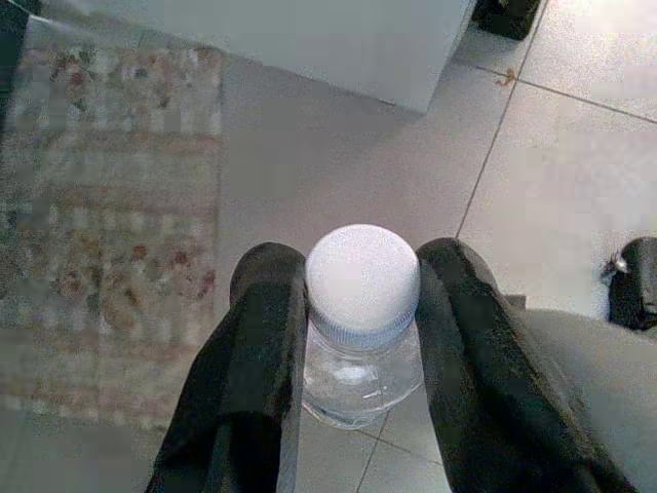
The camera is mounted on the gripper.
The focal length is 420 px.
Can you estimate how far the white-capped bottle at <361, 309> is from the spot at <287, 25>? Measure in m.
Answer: 0.451 metres
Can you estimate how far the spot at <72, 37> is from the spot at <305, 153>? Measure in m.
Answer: 0.429 metres
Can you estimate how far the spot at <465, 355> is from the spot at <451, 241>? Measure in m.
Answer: 0.035 metres
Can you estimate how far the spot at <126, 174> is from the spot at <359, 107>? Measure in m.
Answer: 0.392 metres
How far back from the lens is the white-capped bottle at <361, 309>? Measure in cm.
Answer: 8.9 centimetres
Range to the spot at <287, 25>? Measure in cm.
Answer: 45.6 centimetres
